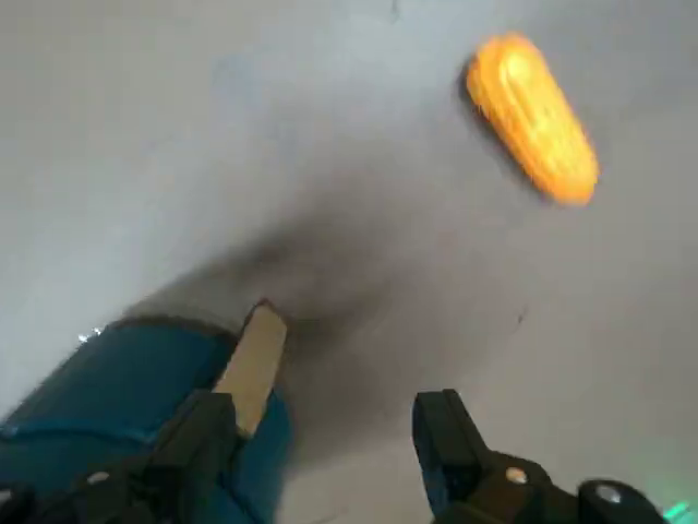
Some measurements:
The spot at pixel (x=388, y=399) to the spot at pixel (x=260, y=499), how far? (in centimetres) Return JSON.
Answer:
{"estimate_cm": 16.0}
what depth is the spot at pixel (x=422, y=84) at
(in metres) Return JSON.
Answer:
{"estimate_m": 0.303}
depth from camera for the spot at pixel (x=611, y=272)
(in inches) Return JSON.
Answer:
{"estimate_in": 14.1}
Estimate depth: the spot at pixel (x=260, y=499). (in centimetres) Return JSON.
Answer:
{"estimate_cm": 28.4}
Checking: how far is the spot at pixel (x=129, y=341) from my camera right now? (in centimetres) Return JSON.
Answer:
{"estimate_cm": 32.8}
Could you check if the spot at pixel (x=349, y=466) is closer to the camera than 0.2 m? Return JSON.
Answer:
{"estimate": false}
